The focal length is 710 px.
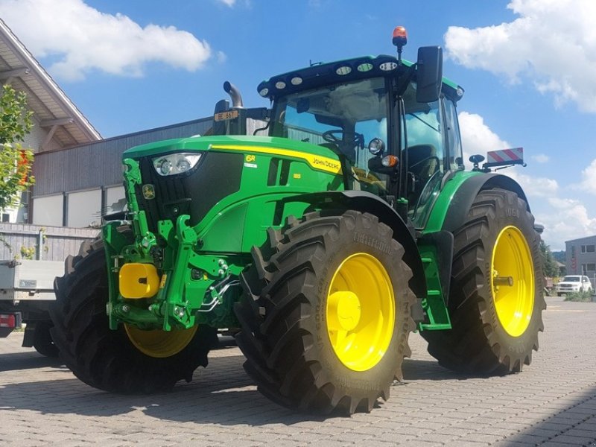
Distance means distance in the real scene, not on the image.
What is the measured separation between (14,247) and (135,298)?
1071 centimetres

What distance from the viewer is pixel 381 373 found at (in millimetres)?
5125

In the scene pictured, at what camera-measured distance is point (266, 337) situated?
4.55 m

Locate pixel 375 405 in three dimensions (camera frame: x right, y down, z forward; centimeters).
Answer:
(58, 135, 525)

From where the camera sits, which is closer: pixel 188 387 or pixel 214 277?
pixel 214 277

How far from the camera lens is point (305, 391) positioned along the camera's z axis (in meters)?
4.60

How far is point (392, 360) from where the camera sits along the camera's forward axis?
17.3ft

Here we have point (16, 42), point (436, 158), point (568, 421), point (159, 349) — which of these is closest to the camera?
point (568, 421)

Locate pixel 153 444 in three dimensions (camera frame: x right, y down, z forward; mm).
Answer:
(-836, 1282, 4105)

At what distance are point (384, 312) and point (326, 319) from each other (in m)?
0.77

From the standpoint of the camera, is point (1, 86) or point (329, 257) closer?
point (329, 257)

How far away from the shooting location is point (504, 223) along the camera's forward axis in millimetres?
7031

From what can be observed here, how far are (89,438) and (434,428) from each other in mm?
2137

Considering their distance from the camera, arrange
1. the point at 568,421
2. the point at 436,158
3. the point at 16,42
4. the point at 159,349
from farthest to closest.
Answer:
the point at 16,42 > the point at 436,158 > the point at 159,349 > the point at 568,421

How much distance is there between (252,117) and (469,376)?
133 inches

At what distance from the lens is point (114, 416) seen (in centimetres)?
498

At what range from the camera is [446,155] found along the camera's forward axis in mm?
7383

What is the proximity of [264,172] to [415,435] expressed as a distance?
224 cm

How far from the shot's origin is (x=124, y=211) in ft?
18.7

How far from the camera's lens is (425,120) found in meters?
7.12

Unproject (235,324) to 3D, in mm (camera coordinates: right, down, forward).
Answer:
(-450, 730, 5113)

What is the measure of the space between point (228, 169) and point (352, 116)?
191cm
